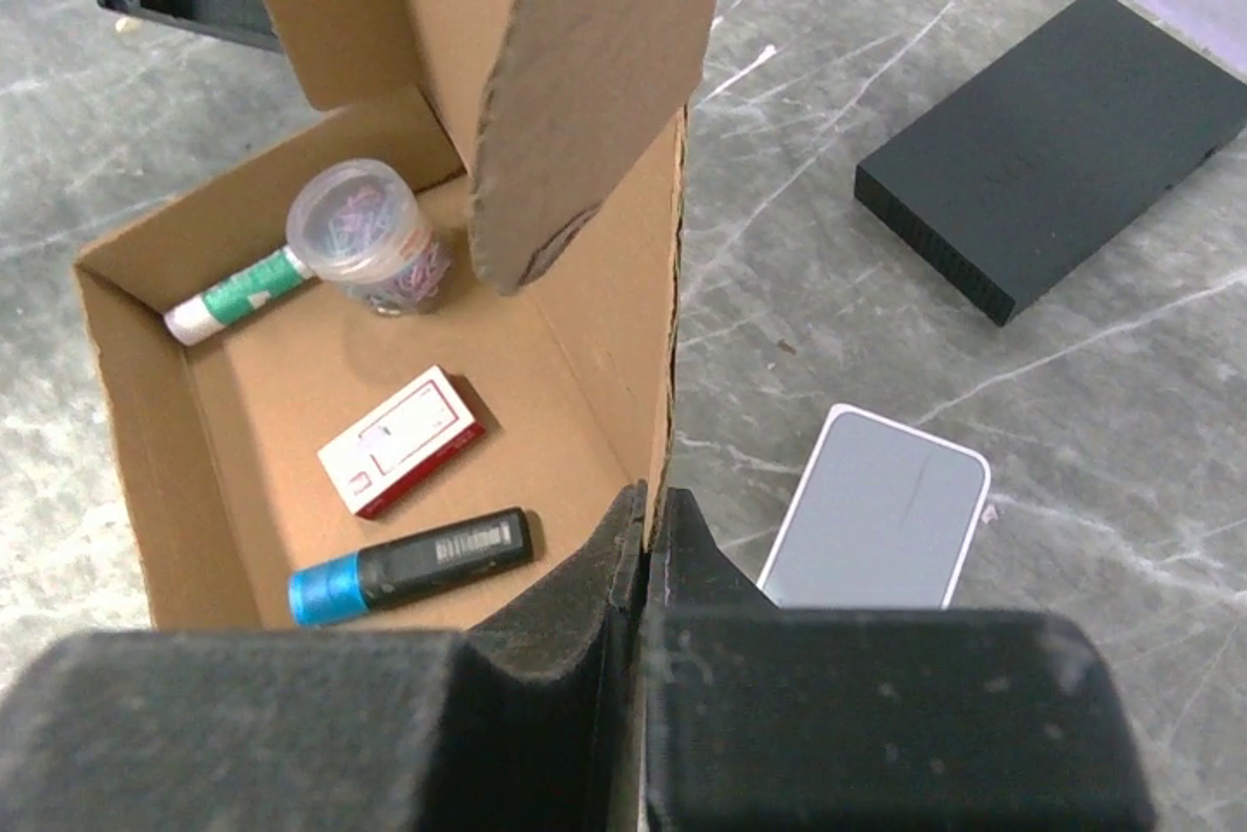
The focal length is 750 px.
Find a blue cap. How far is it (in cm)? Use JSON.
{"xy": [326, 598], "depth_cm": 31.6}
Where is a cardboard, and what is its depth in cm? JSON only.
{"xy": [274, 382], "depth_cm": 37.8}
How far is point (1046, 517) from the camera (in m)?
0.311
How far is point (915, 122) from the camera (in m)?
0.357
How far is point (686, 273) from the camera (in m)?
0.374
